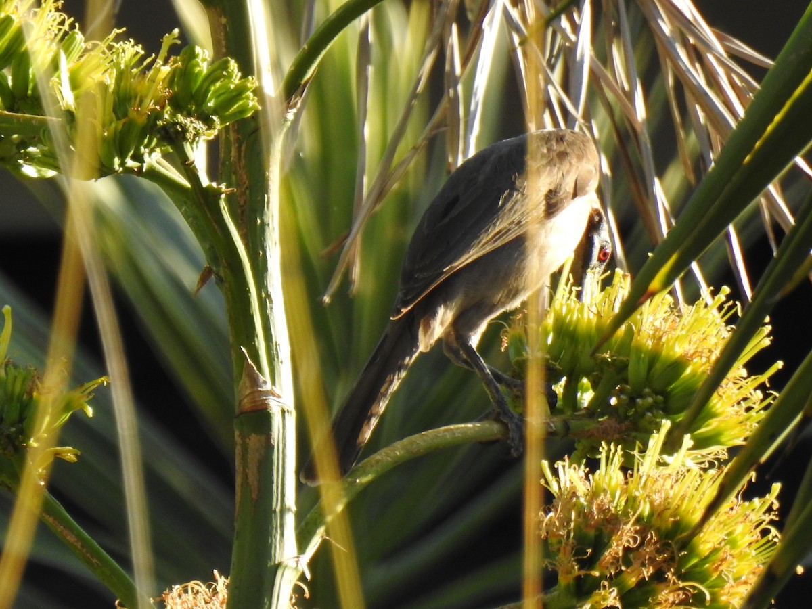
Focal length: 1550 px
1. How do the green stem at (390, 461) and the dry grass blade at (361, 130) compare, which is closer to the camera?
green stem
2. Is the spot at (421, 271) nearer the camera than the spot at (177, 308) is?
Yes.
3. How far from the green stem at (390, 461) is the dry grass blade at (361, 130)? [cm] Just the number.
26.1
